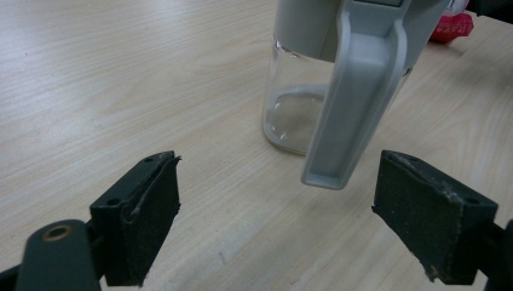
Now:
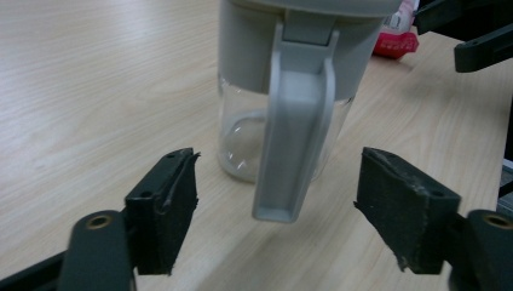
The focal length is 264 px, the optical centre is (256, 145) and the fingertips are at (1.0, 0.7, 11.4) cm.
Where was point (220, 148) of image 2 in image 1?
[265, 119]
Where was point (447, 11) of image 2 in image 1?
out of view
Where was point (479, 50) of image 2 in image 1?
out of view
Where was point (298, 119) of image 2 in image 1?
[363, 81]
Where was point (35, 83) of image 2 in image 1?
[86, 52]
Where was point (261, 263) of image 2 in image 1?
[304, 229]
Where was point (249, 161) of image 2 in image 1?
[291, 134]
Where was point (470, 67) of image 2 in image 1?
out of view
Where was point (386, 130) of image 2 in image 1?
[432, 114]
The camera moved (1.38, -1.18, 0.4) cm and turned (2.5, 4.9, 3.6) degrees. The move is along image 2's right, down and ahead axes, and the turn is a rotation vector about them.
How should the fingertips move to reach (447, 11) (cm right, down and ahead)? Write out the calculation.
In image 1: out of view, so can't triangulate
Depth by eye ~ 23.8 cm
Right of the camera ~ 17.4 cm
Down from the camera ~ -12.3 cm
From the fingertips = (right, down, depth) - fingertips = (17.4, -12.3, 23.8) - (1.0, 0.7, 11.4) = (16.4, -13.0, 12.4) cm
Is that point where the fingertips would close? no
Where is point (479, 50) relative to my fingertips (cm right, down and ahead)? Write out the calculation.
In image 1: out of view, so can't triangulate
Depth by eye ~ 18.3 cm
Right of the camera ~ 15.7 cm
Down from the camera ~ -6.7 cm
From the fingertips = (right, down, depth) - fingertips = (15.7, -6.7, 18.3) - (1.0, 0.7, 11.4) = (14.7, -7.4, 6.9) cm
Is that point where the fingertips would close? no
